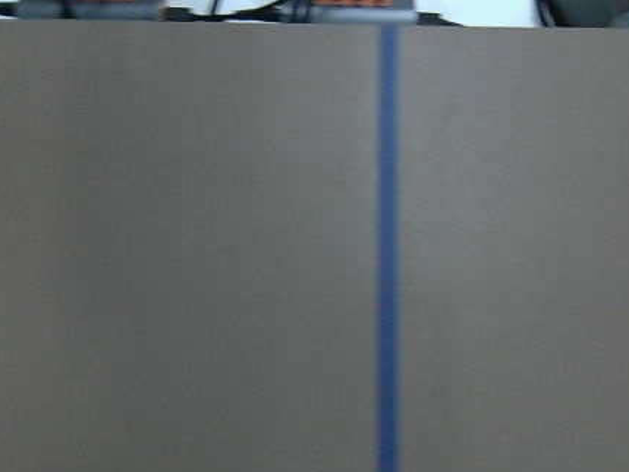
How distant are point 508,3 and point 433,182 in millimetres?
211

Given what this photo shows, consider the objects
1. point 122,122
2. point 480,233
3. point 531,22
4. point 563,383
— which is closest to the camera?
point 563,383

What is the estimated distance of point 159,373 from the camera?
32.5 cm

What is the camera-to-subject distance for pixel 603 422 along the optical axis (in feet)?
1.029

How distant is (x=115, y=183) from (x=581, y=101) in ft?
0.831

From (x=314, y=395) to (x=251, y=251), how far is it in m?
0.078

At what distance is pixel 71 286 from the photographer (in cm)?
33.9

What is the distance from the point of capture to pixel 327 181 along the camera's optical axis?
13.99 inches

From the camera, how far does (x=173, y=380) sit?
324 mm

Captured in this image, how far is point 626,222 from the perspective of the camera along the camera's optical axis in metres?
0.346

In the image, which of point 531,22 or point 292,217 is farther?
point 531,22

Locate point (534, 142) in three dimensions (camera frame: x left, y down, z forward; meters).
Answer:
(-0.119, -0.050, 0.361)

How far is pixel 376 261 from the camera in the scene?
341 mm

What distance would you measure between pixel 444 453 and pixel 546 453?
0.048 metres

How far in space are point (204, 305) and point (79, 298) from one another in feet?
0.196

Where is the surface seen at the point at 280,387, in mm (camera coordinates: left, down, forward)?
(16, 72, 322)

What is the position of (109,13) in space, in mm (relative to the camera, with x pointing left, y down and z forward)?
(126, -137, 437)

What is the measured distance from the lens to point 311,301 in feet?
1.100

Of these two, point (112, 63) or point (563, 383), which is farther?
point (112, 63)

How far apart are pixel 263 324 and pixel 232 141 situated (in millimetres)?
99

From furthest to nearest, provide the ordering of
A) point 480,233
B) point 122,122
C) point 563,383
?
point 122,122
point 480,233
point 563,383

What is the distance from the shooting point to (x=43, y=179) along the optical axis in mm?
358
